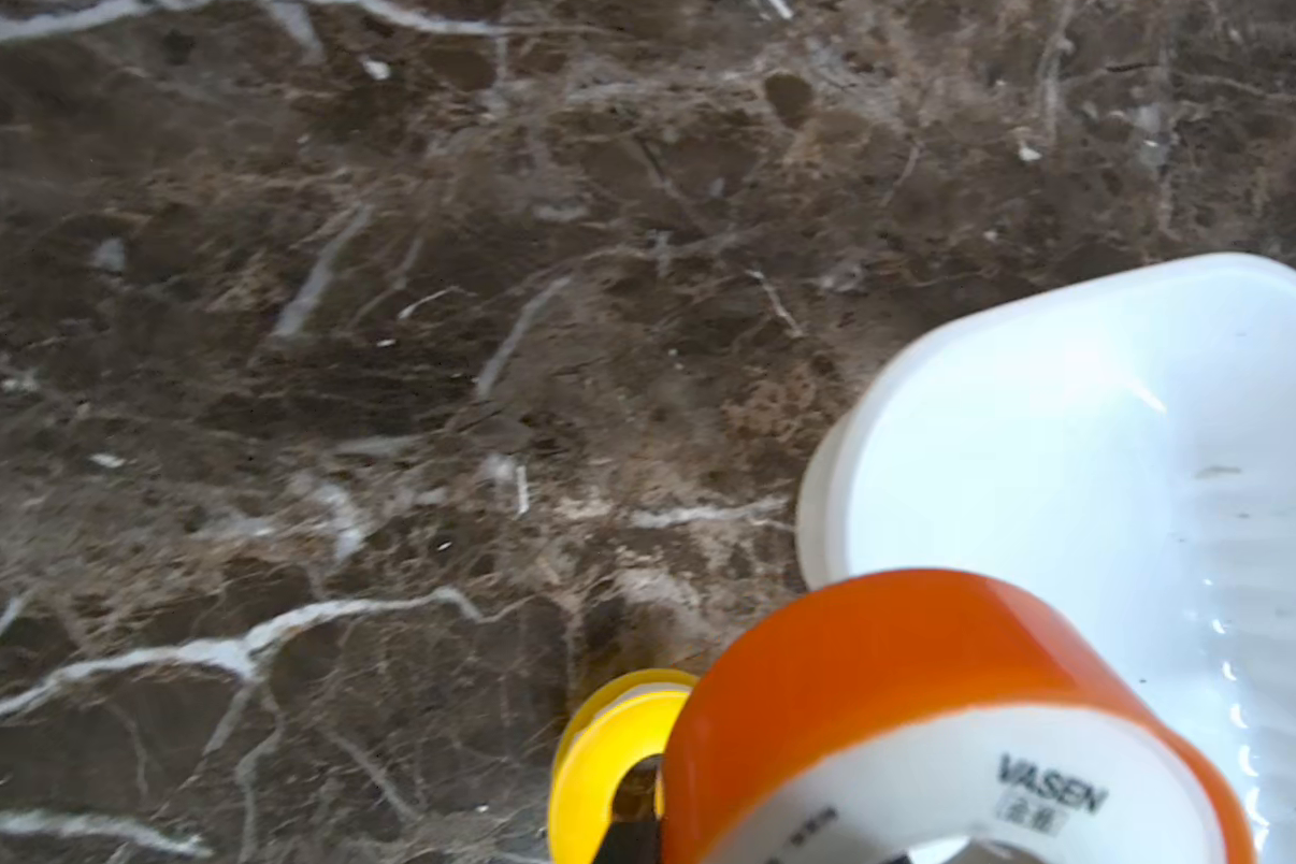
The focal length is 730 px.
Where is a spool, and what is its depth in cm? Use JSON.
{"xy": [916, 719], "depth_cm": 7.3}
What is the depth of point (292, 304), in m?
0.198
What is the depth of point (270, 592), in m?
0.193
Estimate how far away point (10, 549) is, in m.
0.181
